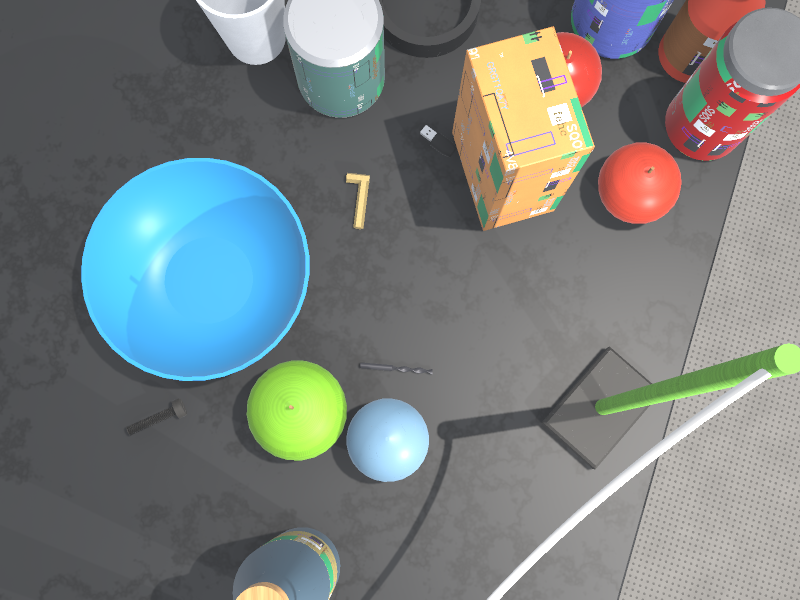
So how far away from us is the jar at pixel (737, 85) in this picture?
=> Approximately 25.7 inches.
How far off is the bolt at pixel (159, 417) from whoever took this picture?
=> Approximately 28.9 inches.
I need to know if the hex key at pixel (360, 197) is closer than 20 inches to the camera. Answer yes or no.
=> No.
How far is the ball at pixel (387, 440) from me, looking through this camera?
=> Approximately 26.8 inches.
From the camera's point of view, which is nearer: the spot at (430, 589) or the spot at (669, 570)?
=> The spot at (430, 589).
